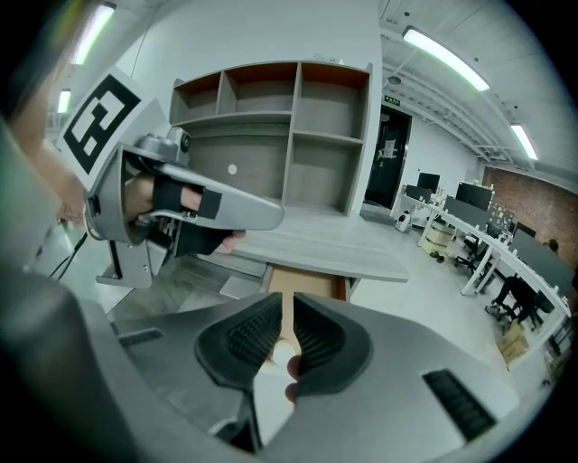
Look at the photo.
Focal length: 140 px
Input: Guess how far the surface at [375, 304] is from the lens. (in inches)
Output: 38 inches.
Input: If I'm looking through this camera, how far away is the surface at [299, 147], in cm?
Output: 54 centimetres.
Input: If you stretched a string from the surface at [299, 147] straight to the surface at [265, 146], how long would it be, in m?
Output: 0.15 metres.
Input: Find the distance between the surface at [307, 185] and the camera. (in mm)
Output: 597 millimetres.
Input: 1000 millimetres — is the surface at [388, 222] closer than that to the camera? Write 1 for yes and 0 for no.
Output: 0
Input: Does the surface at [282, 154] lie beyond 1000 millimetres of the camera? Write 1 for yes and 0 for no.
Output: 0
